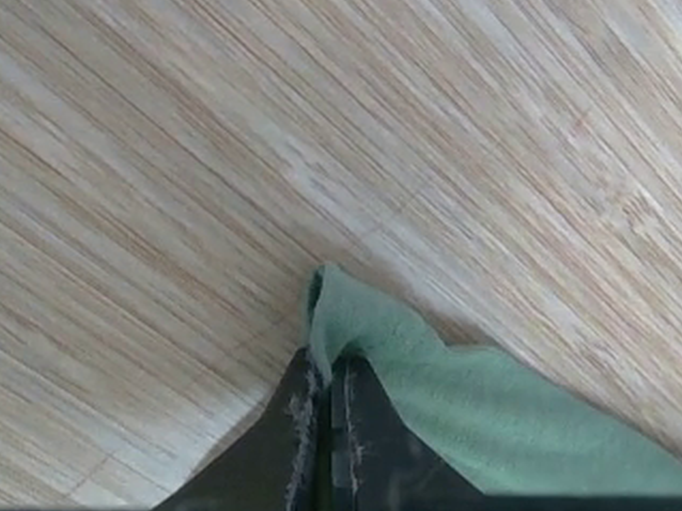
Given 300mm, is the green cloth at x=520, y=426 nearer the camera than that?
Yes
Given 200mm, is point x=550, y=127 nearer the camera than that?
Yes
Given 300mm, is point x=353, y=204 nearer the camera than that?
Yes
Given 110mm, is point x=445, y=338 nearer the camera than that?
No
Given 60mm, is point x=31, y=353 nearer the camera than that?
No
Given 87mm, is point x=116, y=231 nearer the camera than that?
No
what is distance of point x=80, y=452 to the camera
147mm from the camera.
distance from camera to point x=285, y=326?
It's 149mm away.
